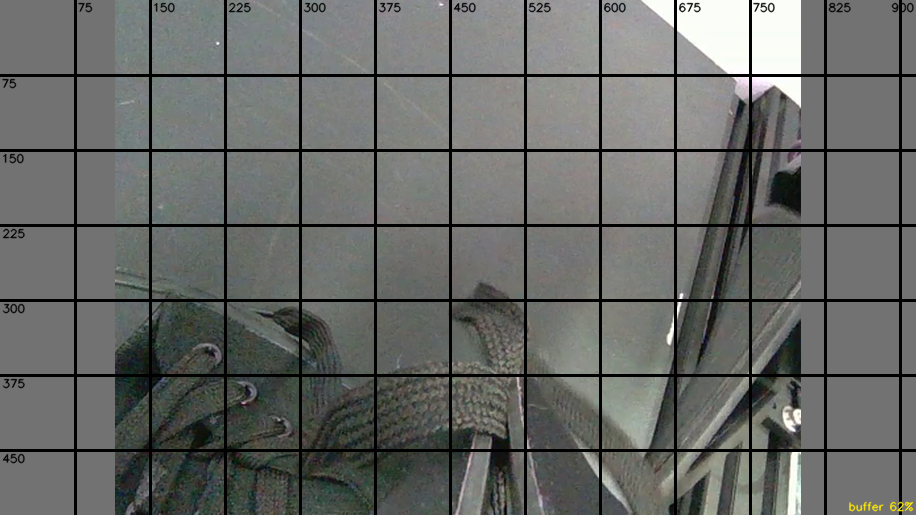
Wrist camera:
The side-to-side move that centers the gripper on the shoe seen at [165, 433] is 95 mm left.
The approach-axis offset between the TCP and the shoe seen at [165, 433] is 32 mm.
